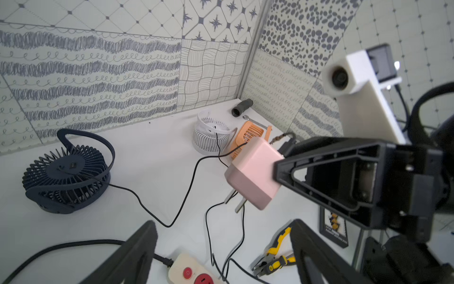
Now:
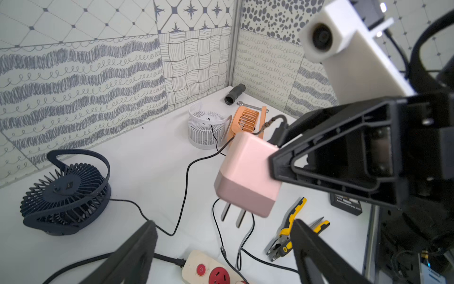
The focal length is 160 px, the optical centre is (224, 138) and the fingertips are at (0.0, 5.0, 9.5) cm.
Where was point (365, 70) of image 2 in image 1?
[369, 114]
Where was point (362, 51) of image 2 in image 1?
[369, 98]
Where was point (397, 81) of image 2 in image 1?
[393, 129]
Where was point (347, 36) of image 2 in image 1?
[360, 83]
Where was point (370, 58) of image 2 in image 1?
[375, 105]
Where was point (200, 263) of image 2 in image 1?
[187, 266]
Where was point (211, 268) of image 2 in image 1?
[197, 273]
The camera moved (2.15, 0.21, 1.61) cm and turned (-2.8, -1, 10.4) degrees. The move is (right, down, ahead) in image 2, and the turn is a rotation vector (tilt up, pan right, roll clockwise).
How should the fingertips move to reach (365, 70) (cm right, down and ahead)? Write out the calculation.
In image 1: (369, 114)
Lens distortion: small, but non-square pixels can throw off triangulation
Estimated depth ≈ 11.6 cm
Right of the camera ≈ 10.3 cm
Down from the camera ≈ -4.6 cm
Offset = (right, down, depth) − fingertips = (10.3, -4.6, 11.6) − (0.0, 5.0, 9.5) = (10.3, -9.6, 2.1) cm
Is that point where the fingertips would close? no
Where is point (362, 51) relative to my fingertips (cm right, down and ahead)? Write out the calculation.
In image 1: (369, 98)
Lens distortion: small, but non-square pixels can throw off triangulation
Estimated depth ≈ 11.1 cm
Right of the camera ≈ 9.7 cm
Down from the camera ≈ -5.7 cm
Offset = (right, down, depth) − fingertips = (9.7, -5.7, 11.1) − (0.0, 5.0, 9.5) = (9.7, -10.7, 1.6) cm
Is that point where the fingertips would close? no
